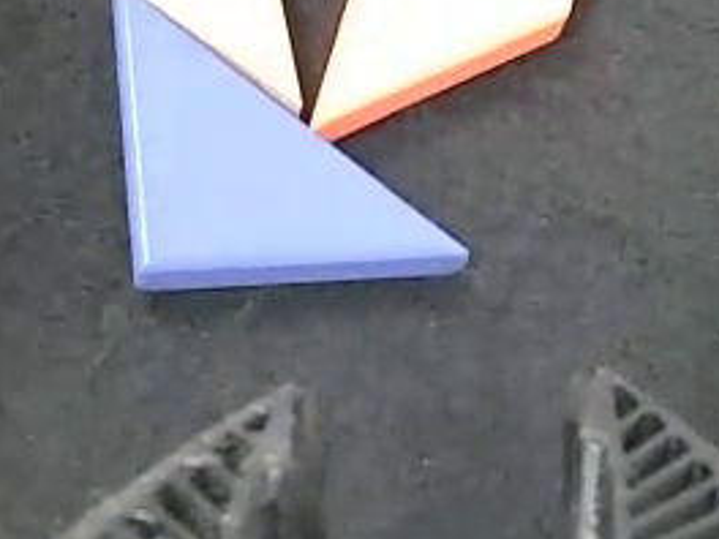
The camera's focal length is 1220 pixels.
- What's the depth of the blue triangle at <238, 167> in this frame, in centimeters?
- 18.1 centimeters
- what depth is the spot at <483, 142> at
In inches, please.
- 7.6 inches
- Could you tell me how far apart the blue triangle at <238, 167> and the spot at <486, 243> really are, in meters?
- 0.039 meters
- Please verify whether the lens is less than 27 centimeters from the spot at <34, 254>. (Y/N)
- Y
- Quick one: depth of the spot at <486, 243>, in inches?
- 7.4 inches
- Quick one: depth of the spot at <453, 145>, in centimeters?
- 19.3 centimeters
